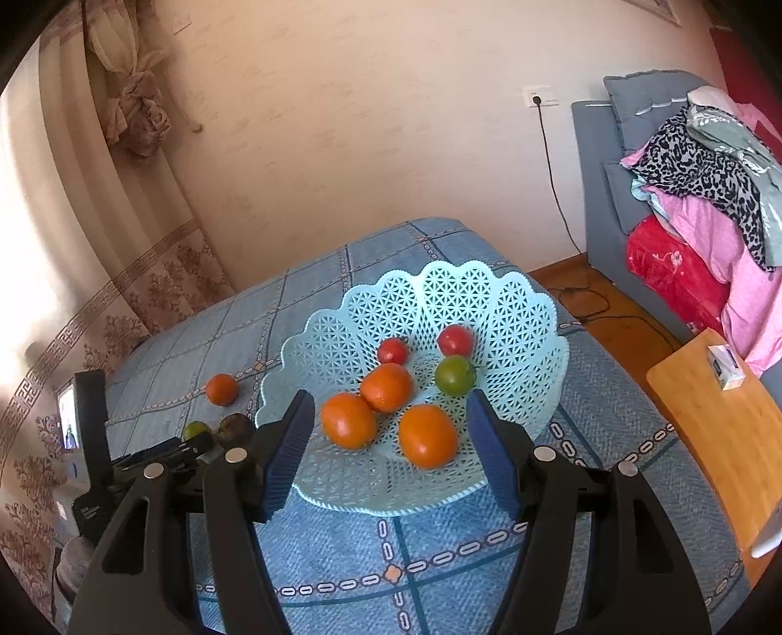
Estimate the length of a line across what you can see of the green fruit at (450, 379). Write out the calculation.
True size ≈ 2.9 cm
Edges: (440, 390), (469, 361)
Apparent size = √((469 − 440)² + (390 − 361)²) = 41 px
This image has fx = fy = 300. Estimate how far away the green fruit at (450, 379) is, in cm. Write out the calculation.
Depth = focal length × true size ÷ apparent size = 300 × 2.9 ÷ 41 = 21.2 cm
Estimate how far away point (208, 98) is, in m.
0.76
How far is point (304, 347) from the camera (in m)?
0.26
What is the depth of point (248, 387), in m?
0.32
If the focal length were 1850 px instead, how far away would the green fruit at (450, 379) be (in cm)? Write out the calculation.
Depth = focal length × true size ÷ apparent size = 1850 × 2.9 ÷ 41 = 130.9 cm
